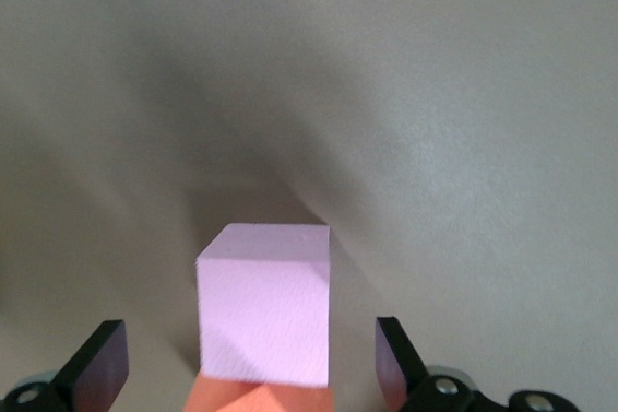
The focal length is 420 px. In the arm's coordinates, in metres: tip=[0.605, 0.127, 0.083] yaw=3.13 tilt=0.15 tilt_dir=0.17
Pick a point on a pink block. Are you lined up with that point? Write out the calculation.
Pink block: pixel (264, 302)
Spot straight below the gripper: (262, 299)
Error right in the image ≈ 0.001 m
Error up in the image ≈ -0.001 m
Image right, in the arm's axes = (cos(yaw), sin(yaw)) = (cos(3.13), sin(3.13)) = (-1.000, 0.012)
Image up, in the arm's axes = (-sin(yaw), cos(yaw)) = (-0.012, -1.000)
Move = error right · image right + error up · image up = 0.001 · (-1.000, 0.012) + (-0.001) · (-0.012, -1.000) = (-0.001, 0.001) m
New position = tip + move = (0.605, 0.127) + (-0.001, 0.001) = (0.604, 0.128) m
Length of the move = √((-0.001)² + 0.001²) = 0.001 m
Lined up (within 0.02 m)? 0.001 < 0.02, so yes
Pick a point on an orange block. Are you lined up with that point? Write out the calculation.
Orange block: pixel (256, 407)
Spot straight below the gripper: (262, 299)
Error right in the image ≈ -0.005 m
Error up in the image ≈ -0.055 m
Image right, in the arm's axes = (cos(yaw), sin(yaw)) = (cos(3.13), sin(3.13)) = (-1.000, 0.012)
Image up, in the arm's axes = (-sin(yaw), cos(yaw)) = (-0.012, -1.000)
Move = error right · image right + error up · image up = -0.005 · (-1.000, 0.012) + (-0.055) · (-0.012, -1.000) = (0.006, 0.055) m
New position = tip + move = (0.605, 0.127) + (0.006, 0.055) = (0.611, 0.182) m
Length of the move = √(0.006² + 0.055²) = 0.055 m
Lined up (within 0.02 m)? 0.055 ≥ 0.02, so no
